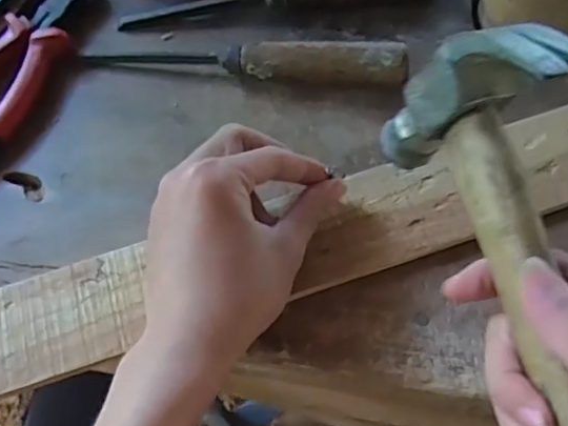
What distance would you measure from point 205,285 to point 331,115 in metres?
0.17

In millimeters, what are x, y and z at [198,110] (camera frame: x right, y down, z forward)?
(-58, -69, 412)

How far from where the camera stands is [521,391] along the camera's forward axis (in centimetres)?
23.6

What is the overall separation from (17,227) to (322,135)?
20.2 cm

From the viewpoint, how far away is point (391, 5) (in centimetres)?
43.4

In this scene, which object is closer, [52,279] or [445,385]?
[445,385]

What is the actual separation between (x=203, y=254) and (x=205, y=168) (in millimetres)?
41

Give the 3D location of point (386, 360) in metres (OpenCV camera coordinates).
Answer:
(0.054, 0.078, 0.322)

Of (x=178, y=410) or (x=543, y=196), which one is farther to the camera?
(x=543, y=196)

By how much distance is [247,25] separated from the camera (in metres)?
0.45

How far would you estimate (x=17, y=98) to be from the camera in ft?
1.34

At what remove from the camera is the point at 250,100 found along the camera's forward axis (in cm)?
41.2

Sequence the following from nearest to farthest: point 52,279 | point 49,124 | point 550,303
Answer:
point 550,303
point 52,279
point 49,124

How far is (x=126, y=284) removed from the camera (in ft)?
1.13

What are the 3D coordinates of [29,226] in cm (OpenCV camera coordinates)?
(-15.9, 0.9, 38.0)

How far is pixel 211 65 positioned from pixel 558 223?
0.25m

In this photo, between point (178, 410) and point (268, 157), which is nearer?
point (178, 410)

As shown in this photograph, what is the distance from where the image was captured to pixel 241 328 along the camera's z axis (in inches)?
11.38

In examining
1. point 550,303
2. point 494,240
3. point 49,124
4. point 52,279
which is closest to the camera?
point 550,303

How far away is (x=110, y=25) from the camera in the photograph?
0.46 metres

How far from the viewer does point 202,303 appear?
28.4 cm

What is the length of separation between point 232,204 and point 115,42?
0.22 m

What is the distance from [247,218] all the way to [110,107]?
6.87 inches
